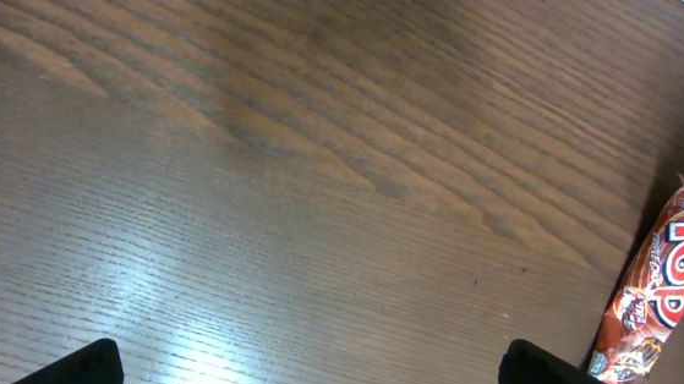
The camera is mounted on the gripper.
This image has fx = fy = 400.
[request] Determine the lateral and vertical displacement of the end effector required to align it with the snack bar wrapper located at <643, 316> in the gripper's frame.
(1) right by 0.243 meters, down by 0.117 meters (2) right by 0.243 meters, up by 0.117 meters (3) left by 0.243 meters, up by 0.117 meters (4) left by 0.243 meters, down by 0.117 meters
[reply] (1)
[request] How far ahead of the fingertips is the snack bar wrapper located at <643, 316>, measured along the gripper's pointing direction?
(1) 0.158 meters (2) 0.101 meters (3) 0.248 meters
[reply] (1)
